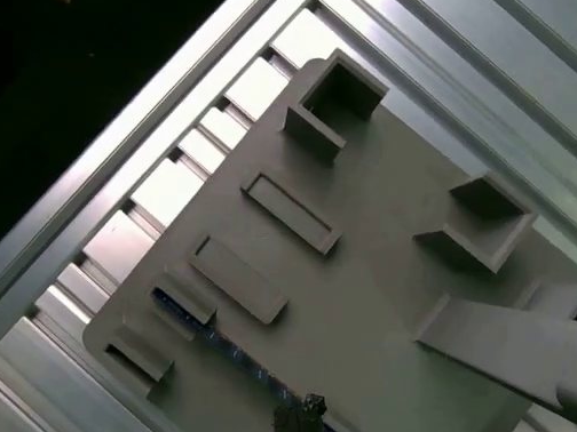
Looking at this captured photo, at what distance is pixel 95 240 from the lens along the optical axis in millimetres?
248

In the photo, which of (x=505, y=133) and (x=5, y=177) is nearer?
(x=505, y=133)

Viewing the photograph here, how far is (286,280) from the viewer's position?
24.7 centimetres

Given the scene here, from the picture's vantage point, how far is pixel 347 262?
0.819 ft

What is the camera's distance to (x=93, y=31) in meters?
1.030

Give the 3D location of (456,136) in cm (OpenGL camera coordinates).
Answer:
(9.6, 4.6, -26.8)

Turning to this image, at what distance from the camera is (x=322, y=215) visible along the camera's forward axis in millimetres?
240

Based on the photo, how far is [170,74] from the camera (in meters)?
0.259

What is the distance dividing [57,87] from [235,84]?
0.917m

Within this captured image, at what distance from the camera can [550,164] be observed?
27.1 centimetres

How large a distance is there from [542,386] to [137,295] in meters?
0.190

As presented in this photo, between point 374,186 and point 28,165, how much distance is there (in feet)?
3.170

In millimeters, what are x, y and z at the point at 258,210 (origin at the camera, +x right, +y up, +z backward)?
(-17, 3, -249)

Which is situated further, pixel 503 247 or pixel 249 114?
pixel 249 114

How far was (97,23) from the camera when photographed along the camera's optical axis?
103.3 cm

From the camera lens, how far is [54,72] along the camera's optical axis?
1013 mm

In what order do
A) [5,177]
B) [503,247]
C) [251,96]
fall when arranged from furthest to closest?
[5,177], [251,96], [503,247]

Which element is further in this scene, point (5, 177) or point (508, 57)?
point (5, 177)

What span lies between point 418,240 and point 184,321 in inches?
5.21

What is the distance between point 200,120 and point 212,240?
7.2cm

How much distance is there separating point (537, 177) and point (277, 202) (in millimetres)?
154

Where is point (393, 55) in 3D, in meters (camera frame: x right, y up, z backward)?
(0.061, 0.093, -0.271)

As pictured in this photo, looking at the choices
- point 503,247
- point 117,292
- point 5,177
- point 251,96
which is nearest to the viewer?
point 503,247
